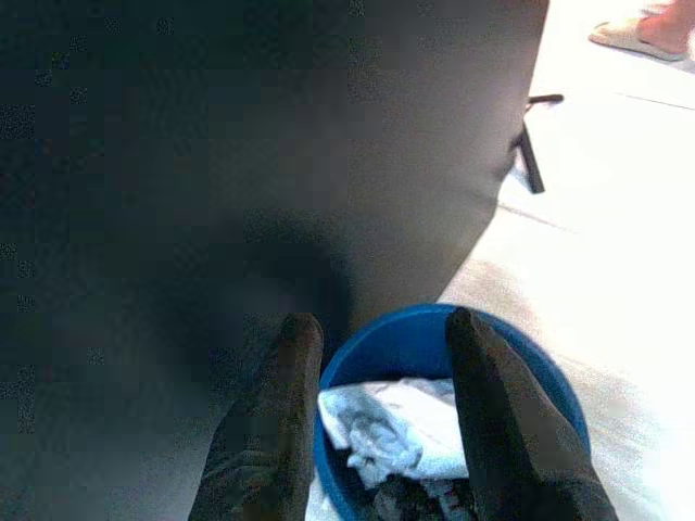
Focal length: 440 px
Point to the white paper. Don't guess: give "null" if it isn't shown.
(391, 429)
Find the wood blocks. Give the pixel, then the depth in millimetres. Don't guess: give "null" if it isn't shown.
null
